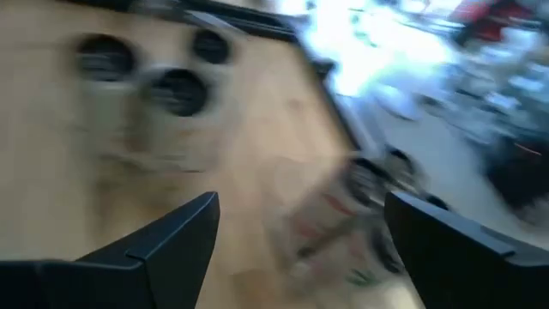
Question: Compare point x=328, y=170 with point x=87, y=169: which one is closer to the camera? Tell me briefly.
Answer: Between point x=328, y=170 and point x=87, y=169, the one that comes first in depth is point x=87, y=169.

Question: From the camera, how far is point x=66, y=157, in inches? Tell me briefly.
Answer: The estimated depth of point x=66, y=157 from the camera is 12.4 in.

Question: Give the depth of point x=274, y=130 relative to the camera. I need it in inches. Tell me briefly.
Answer: The z-distance from the camera to point x=274, y=130 is 18.7 in.

Question: Need to know if point x=315, y=283 is further from the camera than point x=107, y=73.
Answer: Yes

